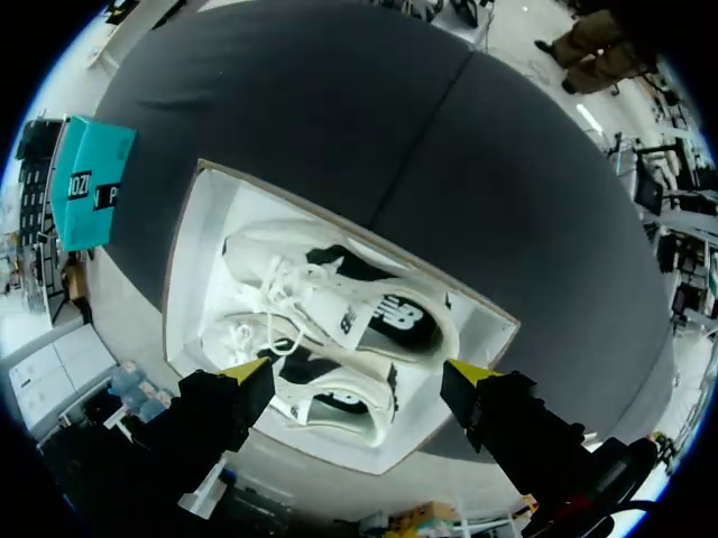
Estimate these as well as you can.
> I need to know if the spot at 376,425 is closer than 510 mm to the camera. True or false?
True
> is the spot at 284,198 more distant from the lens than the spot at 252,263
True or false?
False
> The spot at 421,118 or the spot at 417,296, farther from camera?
Farther: the spot at 421,118
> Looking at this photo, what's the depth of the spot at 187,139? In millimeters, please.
The depth is 278 mm.
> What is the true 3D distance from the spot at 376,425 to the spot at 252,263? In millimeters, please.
Around 228 mm, point to point.
